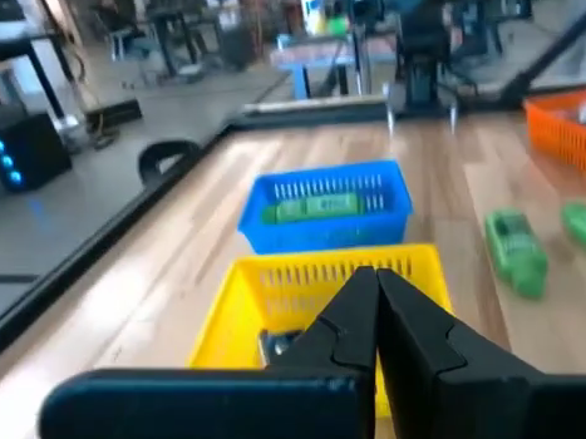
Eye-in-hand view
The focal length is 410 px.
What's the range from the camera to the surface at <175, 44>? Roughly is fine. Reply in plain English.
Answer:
That's 475 cm.
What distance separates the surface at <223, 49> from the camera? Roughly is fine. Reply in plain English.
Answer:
471 cm from the camera.
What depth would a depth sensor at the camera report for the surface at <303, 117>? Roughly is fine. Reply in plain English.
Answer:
Around 82 cm.
